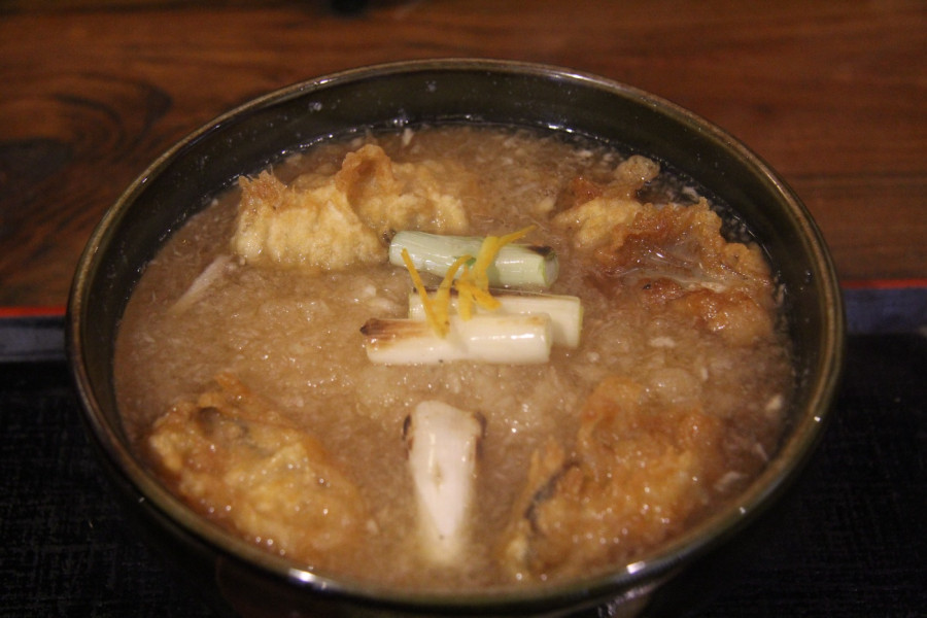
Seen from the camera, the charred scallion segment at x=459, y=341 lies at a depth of 290 millimetres.
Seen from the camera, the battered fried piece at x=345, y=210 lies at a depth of 315 millimetres.
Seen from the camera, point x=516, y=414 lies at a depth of 285 millimetres.
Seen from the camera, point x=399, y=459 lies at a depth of 277 millimetres.
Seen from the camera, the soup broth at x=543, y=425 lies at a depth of 283 millimetres.
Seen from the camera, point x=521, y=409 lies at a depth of 286 millimetres.
